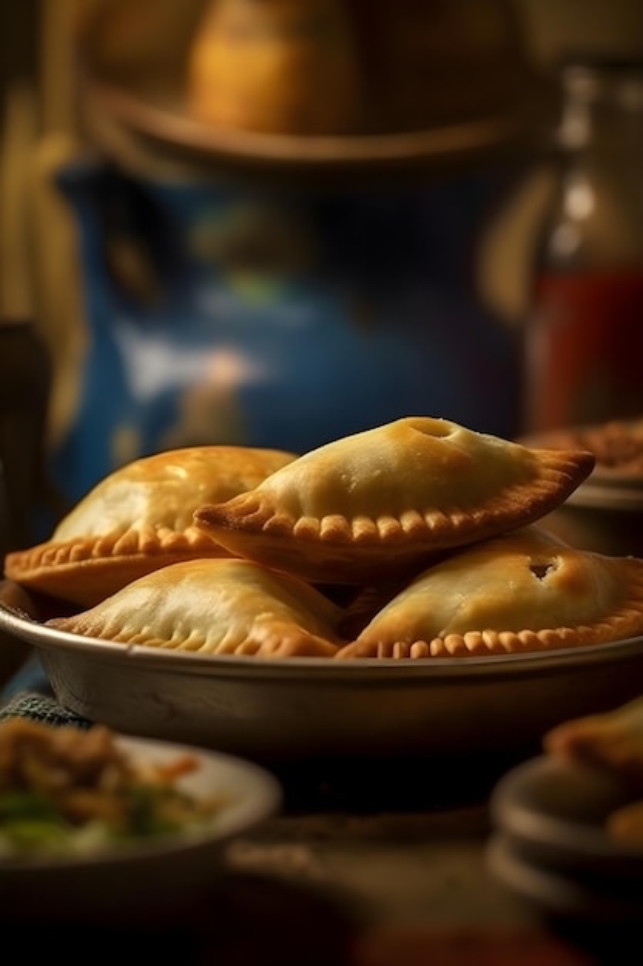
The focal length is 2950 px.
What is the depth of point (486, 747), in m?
0.880
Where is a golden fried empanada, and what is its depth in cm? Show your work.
Location: (392, 500)
Opposite edges: (201, 528), (592, 463)
Size in pixels = √((592 - 201)² + (528 - 463)²) = 396 px
Actual size ≈ 12.5 cm
Distance from the camera = focal length · actual size / size in pixels = 2950 · 12.5 / 396 = 93.1 cm
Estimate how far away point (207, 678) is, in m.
0.864
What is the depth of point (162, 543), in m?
0.960
